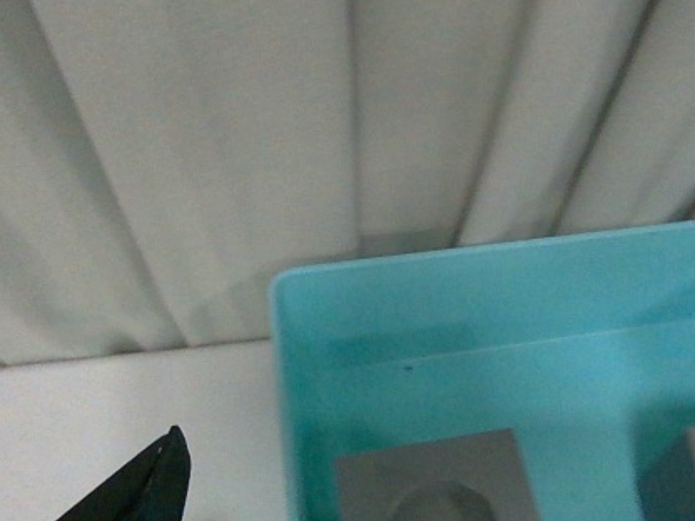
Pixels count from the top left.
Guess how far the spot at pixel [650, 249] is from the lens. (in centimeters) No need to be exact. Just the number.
37

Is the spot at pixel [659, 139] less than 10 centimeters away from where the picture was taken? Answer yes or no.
No.

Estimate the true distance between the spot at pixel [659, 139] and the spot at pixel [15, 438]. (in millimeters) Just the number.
392

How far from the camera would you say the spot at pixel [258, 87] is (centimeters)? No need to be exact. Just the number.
26

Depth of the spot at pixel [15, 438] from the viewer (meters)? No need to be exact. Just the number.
0.40

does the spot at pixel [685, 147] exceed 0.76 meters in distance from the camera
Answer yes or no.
No.

